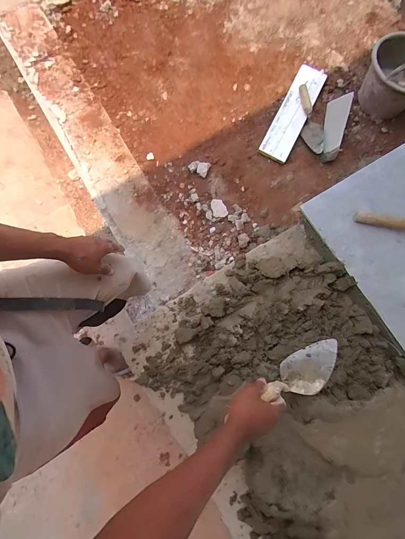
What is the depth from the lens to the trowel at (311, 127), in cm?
125.6
